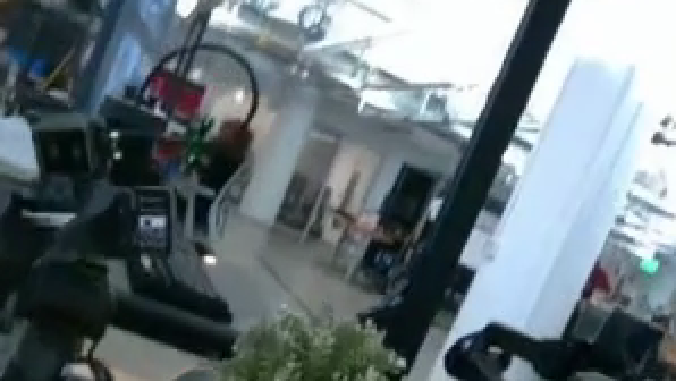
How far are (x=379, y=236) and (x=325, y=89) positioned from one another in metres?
1.062

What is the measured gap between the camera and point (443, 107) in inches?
197.83

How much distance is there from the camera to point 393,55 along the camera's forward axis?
17.003ft

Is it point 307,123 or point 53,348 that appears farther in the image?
point 307,123

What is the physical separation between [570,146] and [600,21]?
88.1cm

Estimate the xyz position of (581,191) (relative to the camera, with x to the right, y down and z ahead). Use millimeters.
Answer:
(1322, 14, 4020)

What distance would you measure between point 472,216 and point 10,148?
2.416 feet

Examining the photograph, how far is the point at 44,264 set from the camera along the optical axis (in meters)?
0.721

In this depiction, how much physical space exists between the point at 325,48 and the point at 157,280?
4207 mm

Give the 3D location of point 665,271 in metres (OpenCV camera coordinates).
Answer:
(2.201, 0.546, 4.912)

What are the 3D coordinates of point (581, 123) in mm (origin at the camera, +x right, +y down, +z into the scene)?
(1320, -352, 4054)

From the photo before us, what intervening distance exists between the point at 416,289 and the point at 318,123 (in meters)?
4.288

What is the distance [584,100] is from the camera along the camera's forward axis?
13.319ft

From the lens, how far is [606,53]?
4.202 metres

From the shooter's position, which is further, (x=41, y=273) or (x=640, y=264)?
(x=640, y=264)

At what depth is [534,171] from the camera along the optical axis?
4159mm

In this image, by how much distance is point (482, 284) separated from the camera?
13.817 feet

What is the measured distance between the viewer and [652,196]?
197.39 inches

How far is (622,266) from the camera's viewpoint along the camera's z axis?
16.453ft

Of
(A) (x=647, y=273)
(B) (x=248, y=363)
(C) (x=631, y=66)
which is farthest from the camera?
(A) (x=647, y=273)

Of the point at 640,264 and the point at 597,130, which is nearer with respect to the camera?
the point at 597,130

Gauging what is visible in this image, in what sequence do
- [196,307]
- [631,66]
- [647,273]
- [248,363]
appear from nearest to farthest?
[248,363], [196,307], [631,66], [647,273]

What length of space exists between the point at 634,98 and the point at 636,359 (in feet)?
11.698
